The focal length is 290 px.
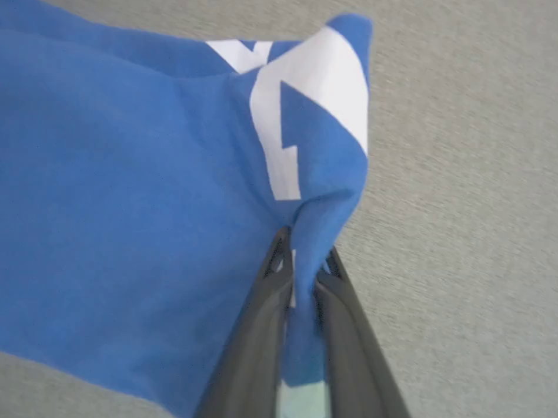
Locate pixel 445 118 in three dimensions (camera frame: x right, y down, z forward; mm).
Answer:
(100, -54, 168)

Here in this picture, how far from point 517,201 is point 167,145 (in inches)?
8.05

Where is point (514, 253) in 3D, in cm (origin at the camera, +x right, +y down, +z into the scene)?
(14.8, 2.8, 17.2)

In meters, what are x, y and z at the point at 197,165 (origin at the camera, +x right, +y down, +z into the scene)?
(-0.037, -0.020, 0.135)

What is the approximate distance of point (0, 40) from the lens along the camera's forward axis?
11.9 centimetres

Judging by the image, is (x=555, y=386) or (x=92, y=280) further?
(x=555, y=386)

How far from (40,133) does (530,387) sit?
31.0 cm

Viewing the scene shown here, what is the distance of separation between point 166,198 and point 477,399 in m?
0.215

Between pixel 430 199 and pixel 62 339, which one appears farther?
pixel 430 199

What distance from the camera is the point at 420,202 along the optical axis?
164 millimetres

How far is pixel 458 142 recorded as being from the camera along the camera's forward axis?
0.168 meters

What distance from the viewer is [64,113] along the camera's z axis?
0.126 meters

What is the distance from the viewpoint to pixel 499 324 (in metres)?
0.171

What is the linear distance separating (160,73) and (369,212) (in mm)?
127

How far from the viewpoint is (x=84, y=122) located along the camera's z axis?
12.7 cm

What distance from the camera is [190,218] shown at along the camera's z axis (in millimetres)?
134

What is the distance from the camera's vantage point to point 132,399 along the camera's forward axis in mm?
147

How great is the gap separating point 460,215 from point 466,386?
104 mm

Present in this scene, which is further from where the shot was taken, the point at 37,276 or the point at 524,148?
the point at 524,148

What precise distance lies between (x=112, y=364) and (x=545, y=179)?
0.261 meters

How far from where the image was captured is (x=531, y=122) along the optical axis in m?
0.174
